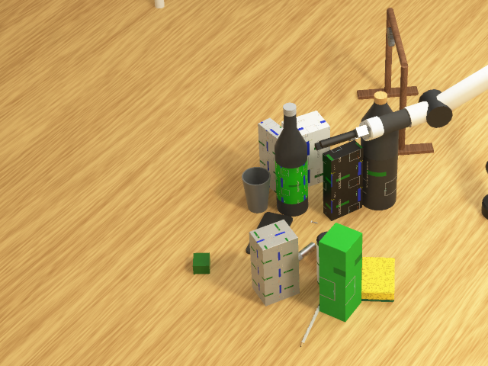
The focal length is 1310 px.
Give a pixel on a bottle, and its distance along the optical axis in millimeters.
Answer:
(380, 162), 3044 millimeters

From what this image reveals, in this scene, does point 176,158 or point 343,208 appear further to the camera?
point 176,158

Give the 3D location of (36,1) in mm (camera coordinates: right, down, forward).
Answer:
(-622, -542, 3925)

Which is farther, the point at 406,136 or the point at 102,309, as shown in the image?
the point at 406,136

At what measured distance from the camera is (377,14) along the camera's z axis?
12.432 ft

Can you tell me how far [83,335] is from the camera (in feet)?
9.435

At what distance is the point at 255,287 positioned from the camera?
9.651 ft

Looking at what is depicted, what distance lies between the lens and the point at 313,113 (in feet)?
10.399

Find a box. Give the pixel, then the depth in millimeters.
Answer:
[274,262], 2845 millimeters

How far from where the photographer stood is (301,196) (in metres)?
3.107

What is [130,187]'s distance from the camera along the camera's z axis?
10.658ft

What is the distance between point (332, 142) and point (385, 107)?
0.195 m

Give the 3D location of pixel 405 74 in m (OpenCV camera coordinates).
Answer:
(0.386, -0.260, 3.141)

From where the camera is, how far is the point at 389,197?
312.5 cm

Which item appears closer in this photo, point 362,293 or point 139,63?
point 362,293

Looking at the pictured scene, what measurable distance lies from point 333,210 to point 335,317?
321mm

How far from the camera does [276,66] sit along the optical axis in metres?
3.613

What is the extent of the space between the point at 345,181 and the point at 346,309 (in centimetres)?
35.5

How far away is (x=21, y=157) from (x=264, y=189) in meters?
0.675
